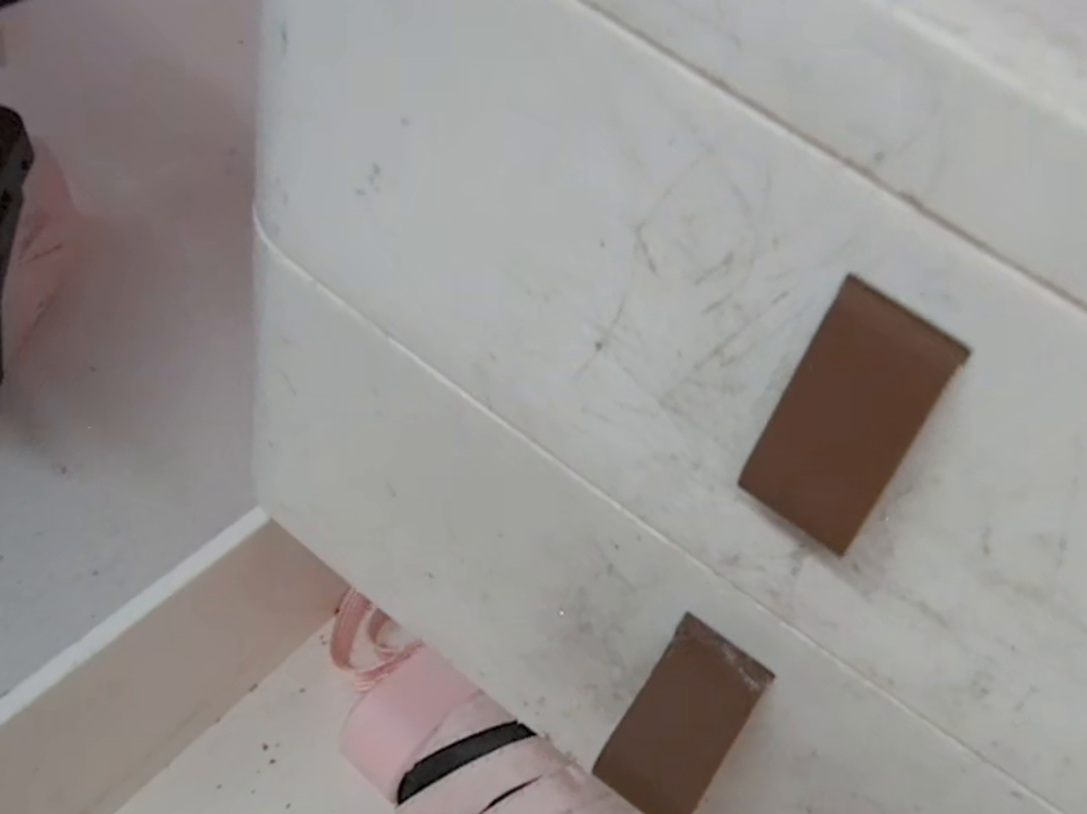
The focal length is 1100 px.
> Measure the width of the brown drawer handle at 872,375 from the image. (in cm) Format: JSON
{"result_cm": 2.0}
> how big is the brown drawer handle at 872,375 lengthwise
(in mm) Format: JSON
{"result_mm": 36}
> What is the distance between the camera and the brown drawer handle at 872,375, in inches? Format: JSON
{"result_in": 6.3}
